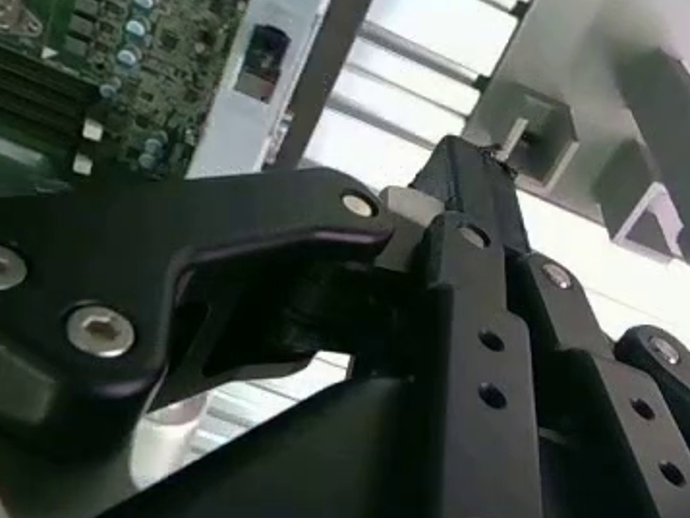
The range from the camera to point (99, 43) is 35.3 centimeters.
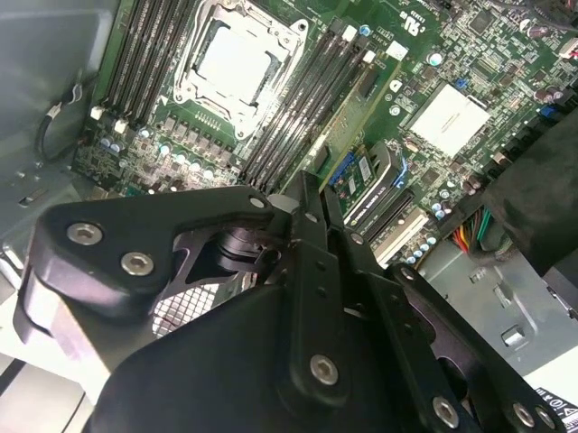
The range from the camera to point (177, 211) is 9.0 centimeters.
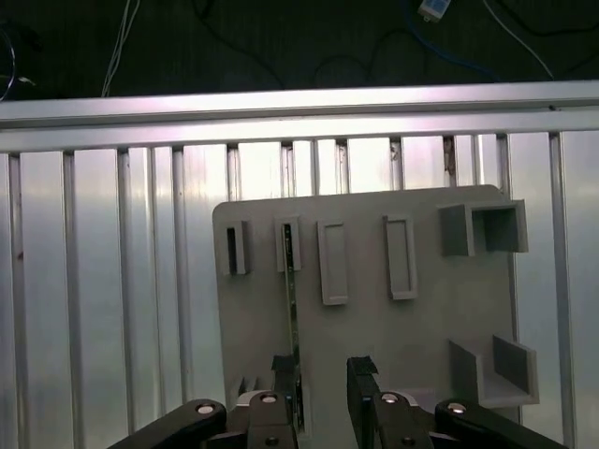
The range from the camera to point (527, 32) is 113.2 centimeters.
